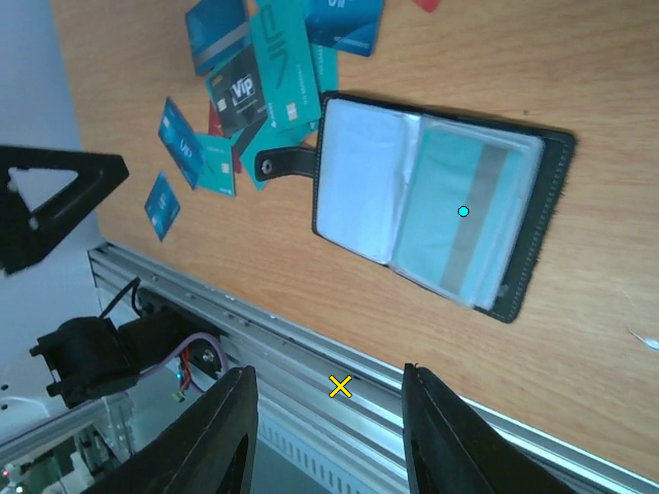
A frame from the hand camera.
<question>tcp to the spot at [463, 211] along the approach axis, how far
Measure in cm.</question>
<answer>13 centimetres</answer>
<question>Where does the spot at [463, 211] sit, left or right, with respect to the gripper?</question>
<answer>right</answer>
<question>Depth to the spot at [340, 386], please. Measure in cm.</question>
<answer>34 centimetres</answer>
